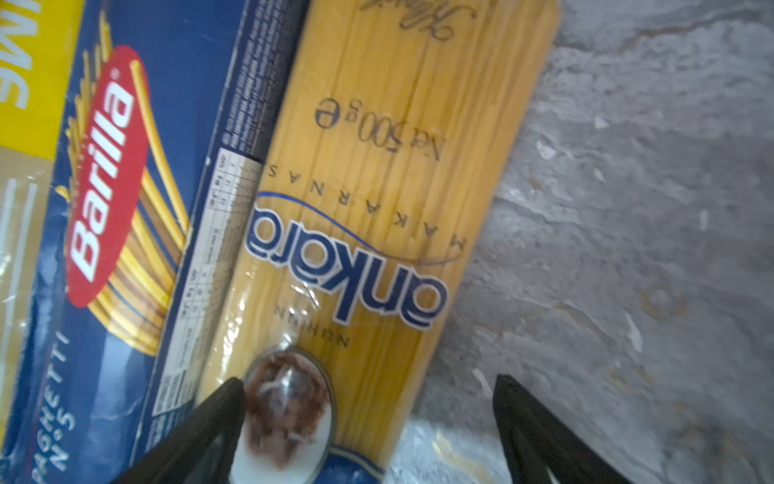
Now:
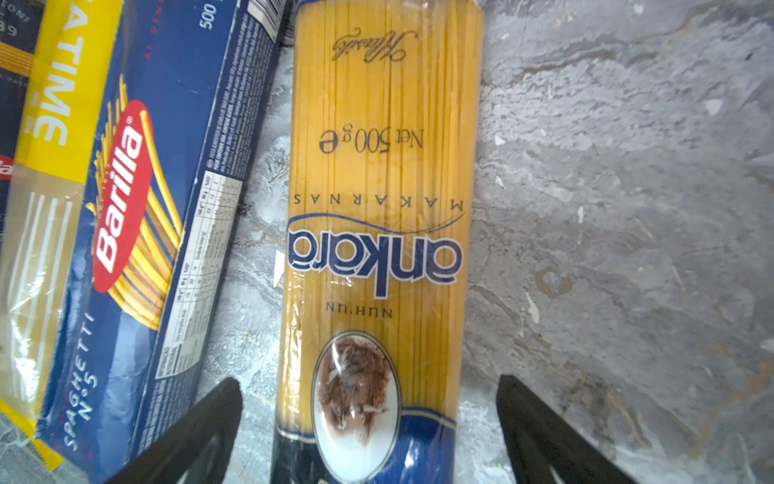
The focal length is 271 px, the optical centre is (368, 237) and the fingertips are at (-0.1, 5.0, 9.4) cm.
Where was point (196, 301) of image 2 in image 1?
[204, 316]
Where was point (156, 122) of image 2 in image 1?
[153, 78]
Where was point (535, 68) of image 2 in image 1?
[654, 31]
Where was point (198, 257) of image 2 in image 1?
[208, 261]
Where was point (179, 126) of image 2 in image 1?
[186, 84]
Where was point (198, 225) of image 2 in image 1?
[209, 220]
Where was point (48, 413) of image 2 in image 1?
[11, 452]
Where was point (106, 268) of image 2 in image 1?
[85, 275]
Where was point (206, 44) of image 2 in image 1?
out of view
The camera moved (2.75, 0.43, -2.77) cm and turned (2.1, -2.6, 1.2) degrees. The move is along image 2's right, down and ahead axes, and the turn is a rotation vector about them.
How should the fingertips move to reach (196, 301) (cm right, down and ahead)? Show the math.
Same point in image 1: (204, 316)
Lens distortion: small
Without the rotation = (204, 316) rotated by (-2.1, 2.6, -1.2) degrees = (220, 328)
Shift in y = 328 - 301 = 27 px
Pixels from centre = 328 - 237 = 91 px
Depth = (focal length * move down - pixels from centre * move ahead) / shift = (271 * 0.43 - 91 * (-2.77)) / 27 = (116.53 - (-252.07)) / 27 = 368.6 / 27 = 13.7 cm
Right of the camera: about -8.7 cm
Down from the camera: about 3.0 cm
Offset = (right, down, depth) - fingertips = (-8.7, 3.0, 13.7) - (-0.1, 5.0, 9.4) = (-8.6, -2.0, 4.3) cm
Between the fingers? no
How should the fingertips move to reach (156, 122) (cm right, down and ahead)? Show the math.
Same point in image 1: (153, 78)
Lens distortion: small
Without the rotation = (153, 78) rotated by (-2.1, 2.6, -1.2) degrees = (173, 100)
Shift in y = 100 - 122 = -22 px
Pixels from centre = 100 - 237 = -137 px
Depth = (focal length * move down - pixels from centre * move ahead) / shift = (271 * 0.43 - (-137) * (-2.77)) / (-22) = (116.53 - 379.49) / (-22) = -262.96 / (-22) = 12.0 cm
Right of the camera: about -9.4 cm
Down from the camera: about -4.7 cm
Offset = (right, down, depth) - fingertips = (-9.4, -4.7, 12.0) - (-0.1, 5.0, 9.4) = (-9.3, -9.7, 2.6) cm
Between the fingers? no
